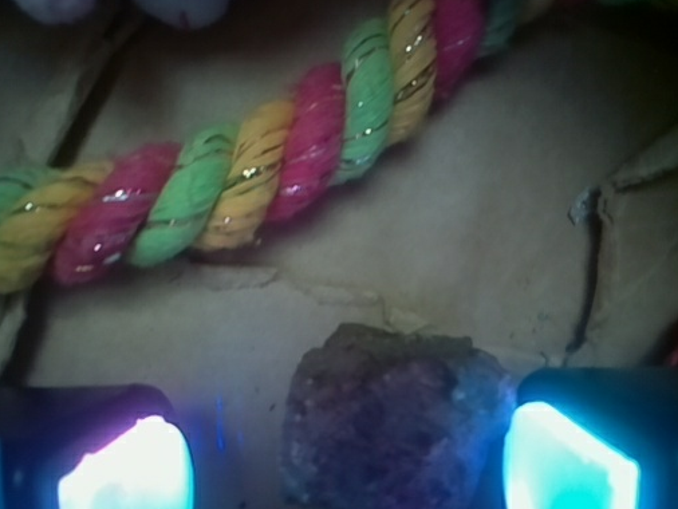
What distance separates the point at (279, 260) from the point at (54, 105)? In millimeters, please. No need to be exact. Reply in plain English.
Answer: Roughly 47 millimeters.
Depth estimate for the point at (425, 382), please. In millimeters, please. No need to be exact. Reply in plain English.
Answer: 67 millimeters, roughly.
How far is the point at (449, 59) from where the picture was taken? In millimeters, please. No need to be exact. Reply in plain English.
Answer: 68 millimeters from the camera.
